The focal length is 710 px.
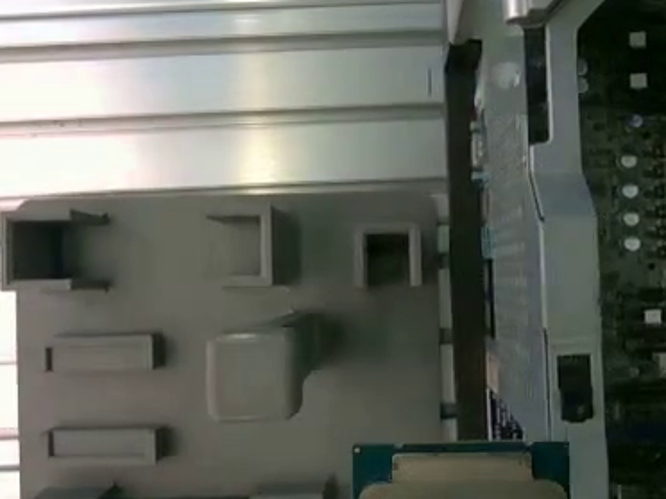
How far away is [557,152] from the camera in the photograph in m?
0.215

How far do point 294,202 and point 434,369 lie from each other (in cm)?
11.2

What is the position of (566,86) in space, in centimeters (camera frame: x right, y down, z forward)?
(7.3, -5.1, 21.6)

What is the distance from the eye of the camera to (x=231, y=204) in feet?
1.151

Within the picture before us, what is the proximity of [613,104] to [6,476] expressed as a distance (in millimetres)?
368

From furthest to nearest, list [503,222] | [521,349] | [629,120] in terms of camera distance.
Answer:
[629,120], [503,222], [521,349]

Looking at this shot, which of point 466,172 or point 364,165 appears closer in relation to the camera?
point 466,172

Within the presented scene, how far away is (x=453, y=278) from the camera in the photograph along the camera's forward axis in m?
0.355

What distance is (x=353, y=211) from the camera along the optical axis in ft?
1.207

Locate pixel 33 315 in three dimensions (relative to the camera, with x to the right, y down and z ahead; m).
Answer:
(-0.152, 0.034, 0.382)

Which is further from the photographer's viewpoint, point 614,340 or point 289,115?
point 289,115

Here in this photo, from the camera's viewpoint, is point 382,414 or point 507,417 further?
point 382,414

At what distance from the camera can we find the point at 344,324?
36.6 cm

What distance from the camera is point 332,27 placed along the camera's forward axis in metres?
0.376

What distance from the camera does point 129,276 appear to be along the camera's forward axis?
0.378 metres

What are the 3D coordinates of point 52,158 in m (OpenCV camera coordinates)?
(-0.144, -0.047, 0.389)

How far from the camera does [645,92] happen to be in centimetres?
34.4

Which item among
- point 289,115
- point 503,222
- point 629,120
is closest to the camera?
point 503,222

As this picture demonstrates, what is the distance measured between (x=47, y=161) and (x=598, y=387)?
30.7 centimetres

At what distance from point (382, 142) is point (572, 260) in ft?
0.618

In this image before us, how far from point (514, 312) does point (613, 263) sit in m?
0.119

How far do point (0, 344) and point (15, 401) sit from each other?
1.21 inches

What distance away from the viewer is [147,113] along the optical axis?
0.385m
